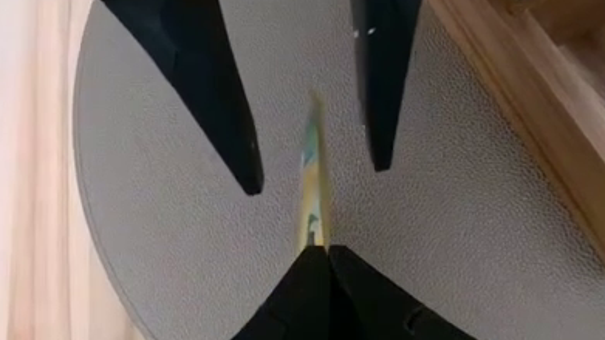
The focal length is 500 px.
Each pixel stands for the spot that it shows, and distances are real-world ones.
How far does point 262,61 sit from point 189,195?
70mm

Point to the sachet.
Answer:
(310,181)

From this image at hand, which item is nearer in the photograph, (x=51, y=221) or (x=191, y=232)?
(x=191, y=232)

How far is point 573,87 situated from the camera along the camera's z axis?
0.145 m

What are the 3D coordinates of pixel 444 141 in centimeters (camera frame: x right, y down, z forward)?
(5.5, -1.1, 19.8)

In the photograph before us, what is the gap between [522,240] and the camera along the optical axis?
0.588 ft

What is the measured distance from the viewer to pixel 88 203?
232 millimetres

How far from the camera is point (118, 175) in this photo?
23.2cm

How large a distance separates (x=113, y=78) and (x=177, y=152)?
0.193ft

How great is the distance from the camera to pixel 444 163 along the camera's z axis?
0.195 m

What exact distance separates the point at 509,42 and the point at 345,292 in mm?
112

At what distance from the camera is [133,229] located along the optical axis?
0.221 m

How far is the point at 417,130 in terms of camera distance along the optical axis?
0.202 meters

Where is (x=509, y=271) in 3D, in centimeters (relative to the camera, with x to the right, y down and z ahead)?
(7.3, 3.6, 17.7)

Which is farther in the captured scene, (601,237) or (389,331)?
(601,237)

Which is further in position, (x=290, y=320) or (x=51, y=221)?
(x=51, y=221)

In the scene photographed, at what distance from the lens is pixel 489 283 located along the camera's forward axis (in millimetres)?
178

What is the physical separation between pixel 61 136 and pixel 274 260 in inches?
5.26
